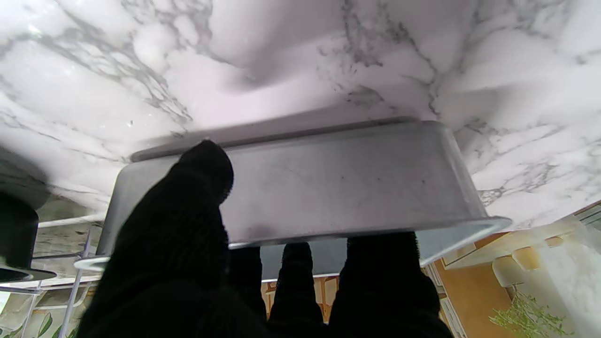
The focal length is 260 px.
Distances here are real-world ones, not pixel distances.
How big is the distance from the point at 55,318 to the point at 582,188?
51.05 inches

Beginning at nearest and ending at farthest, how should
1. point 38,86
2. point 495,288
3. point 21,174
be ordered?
point 38,86 < point 21,174 < point 495,288

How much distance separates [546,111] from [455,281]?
732 millimetres

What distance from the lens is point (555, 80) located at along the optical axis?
13.7 cm

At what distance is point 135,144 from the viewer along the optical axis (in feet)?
0.52

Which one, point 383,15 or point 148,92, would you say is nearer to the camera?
point 383,15

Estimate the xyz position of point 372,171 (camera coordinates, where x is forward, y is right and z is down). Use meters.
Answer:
(0.136, 0.041, -0.004)

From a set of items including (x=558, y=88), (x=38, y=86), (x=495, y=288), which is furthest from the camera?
(x=495, y=288)

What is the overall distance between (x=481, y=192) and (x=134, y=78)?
1.070ft

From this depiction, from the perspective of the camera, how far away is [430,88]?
136mm

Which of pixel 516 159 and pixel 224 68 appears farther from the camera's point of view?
pixel 516 159

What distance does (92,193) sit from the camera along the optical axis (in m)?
0.21

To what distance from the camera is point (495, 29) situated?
0.11 m

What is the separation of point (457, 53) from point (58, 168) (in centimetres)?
25.3

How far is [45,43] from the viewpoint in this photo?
100 millimetres

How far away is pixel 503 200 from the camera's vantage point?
305mm

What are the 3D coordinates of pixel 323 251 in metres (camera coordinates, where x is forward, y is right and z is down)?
(0.265, 0.030, 0.075)

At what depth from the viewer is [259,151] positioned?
0.15 m

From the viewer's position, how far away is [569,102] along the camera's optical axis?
15.4 cm

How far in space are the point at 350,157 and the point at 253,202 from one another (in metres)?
0.06

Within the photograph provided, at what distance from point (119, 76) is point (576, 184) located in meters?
0.42

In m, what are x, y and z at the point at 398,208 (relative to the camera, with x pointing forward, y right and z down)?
(0.124, 0.050, 0.014)
